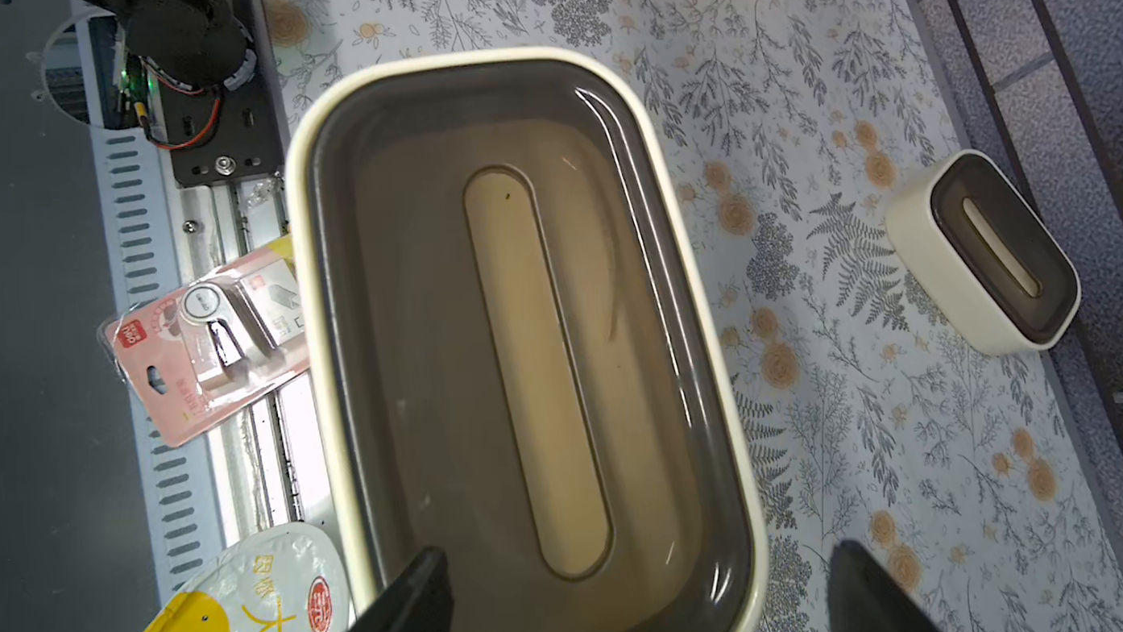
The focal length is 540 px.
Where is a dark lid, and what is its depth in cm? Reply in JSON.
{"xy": [527, 388], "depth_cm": 18.0}
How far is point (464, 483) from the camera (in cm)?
16.7
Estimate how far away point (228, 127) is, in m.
0.429
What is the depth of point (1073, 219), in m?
0.609
